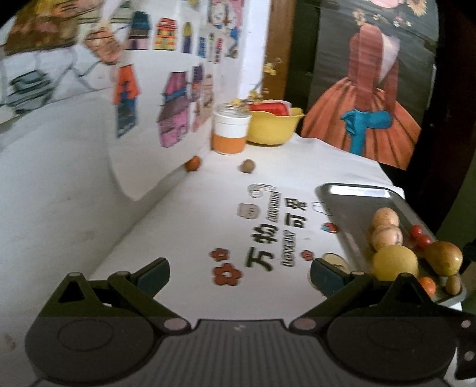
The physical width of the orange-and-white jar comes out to 7.6 centimetres.
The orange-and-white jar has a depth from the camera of 44.2 centimetres.
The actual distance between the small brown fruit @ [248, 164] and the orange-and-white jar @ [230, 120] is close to 11.0 centimetres.
